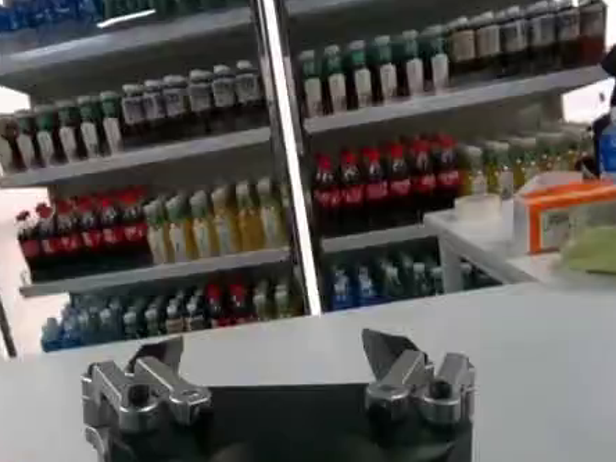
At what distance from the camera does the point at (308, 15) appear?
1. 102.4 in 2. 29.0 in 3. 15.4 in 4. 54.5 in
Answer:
4
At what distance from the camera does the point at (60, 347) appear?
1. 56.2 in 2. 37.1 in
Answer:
1
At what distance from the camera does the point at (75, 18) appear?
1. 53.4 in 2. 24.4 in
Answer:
1
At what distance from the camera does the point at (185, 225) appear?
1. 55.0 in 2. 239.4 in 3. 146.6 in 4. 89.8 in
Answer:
1
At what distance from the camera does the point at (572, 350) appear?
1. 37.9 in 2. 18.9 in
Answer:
2
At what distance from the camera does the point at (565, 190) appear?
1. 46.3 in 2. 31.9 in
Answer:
2
